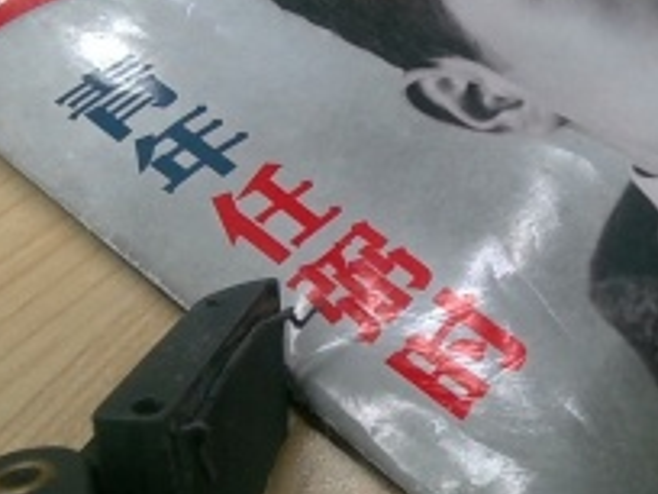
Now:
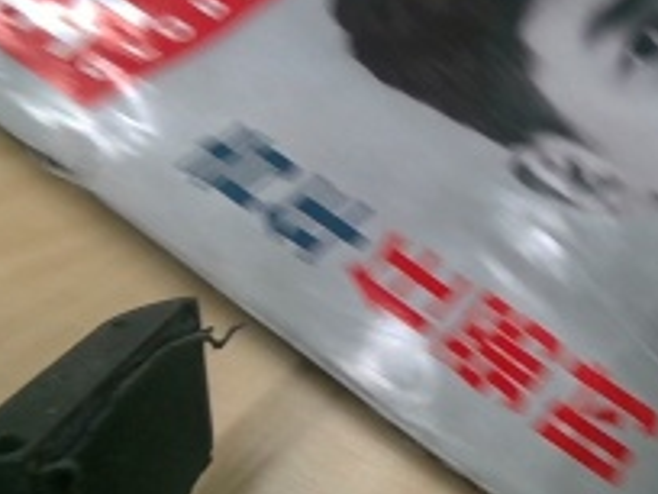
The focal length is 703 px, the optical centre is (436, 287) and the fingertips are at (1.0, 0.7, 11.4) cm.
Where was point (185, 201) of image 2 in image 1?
[56, 132]
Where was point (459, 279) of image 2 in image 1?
[330, 207]
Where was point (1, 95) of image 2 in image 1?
out of view
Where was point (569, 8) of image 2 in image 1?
out of view
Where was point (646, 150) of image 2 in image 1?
[557, 70]
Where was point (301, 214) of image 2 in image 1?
[173, 144]
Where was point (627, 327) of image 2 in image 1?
[506, 256]
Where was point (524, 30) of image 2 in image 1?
out of view
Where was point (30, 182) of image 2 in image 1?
out of view
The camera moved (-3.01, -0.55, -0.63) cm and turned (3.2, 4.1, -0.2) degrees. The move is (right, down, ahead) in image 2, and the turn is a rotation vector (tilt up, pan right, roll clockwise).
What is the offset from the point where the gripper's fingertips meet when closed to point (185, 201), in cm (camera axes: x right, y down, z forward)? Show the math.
Match in image 1: (56, 132)
Lens distortion: small
Corrected for the turn = (56, 132) rotated by (-3.2, -4.1, 0.2) degrees = (-7, 166)
Shift in x = -7 - 185 = -192 px
Pixels from centre = -7 - 436 = -443 px
Depth = (focal length · move right - pixels from centre · move ahead) / shift = (703 · (-3.01) - (-443) · (-0.63)) / (-192) = (-2116.03 - 279.09) / (-192) = -2395.12 / (-192) = 12.5 cm
Right of the camera = (x - centre x) · depth / focal length = (185 - 436) · 12.5 / 703 = -4.5 cm
Down from the camera = (y - centre y) · depth / focal length = (201 - 287) · 12.5 / 703 = -1.5 cm
Offset = (right, down, depth) - fingertips = (-4.5, -1.5, 12.5) - (1.0, 0.7, 11.4) = (-5.5, -2.2, 1.1) cm
Between the fingers? no
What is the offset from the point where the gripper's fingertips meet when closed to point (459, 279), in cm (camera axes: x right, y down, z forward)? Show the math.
Match in image 1: (330, 207)
Lens distortion: small
Corrected for the turn = (330, 207) rotated by (-3.2, -4.1, 0.2) degrees = (279, 245)
Shift in x = 279 - 459 = -180 px
Pixels from centre = 279 - 436 = -157 px
Depth = (focal length · move right - pixels from centre · move ahead) / shift = (703 · (-3.01) - (-157) · (-0.63)) / (-180) = (-2116.03 - 98.91) / (-180) = -2214.94 / (-180) = 12.3 cm
Right of the camera = (x - centre x) · depth / focal length = (459 - 436) · 12.3 / 703 = 0.4 cm
Down from the camera = (y - centre y) · depth / focal length = (279 - 287) · 12.3 / 703 = -0.1 cm
Offset = (right, down, depth) - fingertips = (0.4, -0.1, 12.3) - (1.0, 0.7, 11.4) = (-0.6, -0.8, 0.9) cm
Between the fingers? maybe
